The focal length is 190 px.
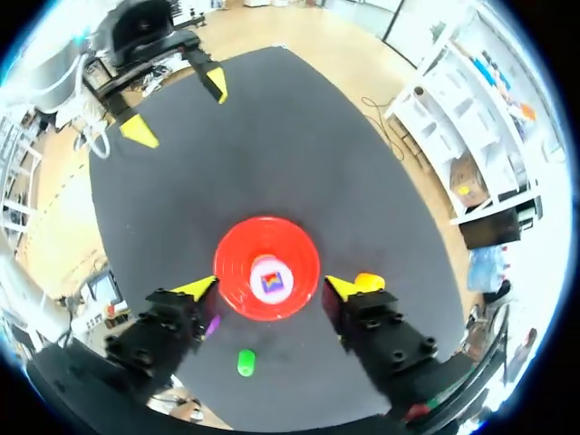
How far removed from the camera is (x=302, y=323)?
0.947ft

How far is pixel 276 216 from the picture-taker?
0.324 meters

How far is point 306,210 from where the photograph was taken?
1.082ft

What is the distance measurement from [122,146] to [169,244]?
285mm

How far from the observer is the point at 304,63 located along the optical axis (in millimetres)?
410

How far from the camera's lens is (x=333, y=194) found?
0.340 metres

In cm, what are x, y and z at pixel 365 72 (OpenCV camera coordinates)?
(88.2, -140.7, 141.1)

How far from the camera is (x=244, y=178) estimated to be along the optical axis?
0.333m

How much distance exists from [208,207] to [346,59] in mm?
2130

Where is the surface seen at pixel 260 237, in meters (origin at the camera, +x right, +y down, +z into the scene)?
(-0.028, 0.040, 0.293)

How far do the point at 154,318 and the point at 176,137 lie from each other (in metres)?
0.383

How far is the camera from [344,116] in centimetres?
37.9

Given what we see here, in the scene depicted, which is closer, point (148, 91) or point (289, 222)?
point (289, 222)

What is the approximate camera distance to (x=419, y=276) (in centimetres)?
31.8

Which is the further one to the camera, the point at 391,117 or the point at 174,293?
the point at 391,117

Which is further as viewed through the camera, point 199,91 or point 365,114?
point 365,114

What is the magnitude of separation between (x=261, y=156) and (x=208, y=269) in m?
0.222

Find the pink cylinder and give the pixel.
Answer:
[271, 282]
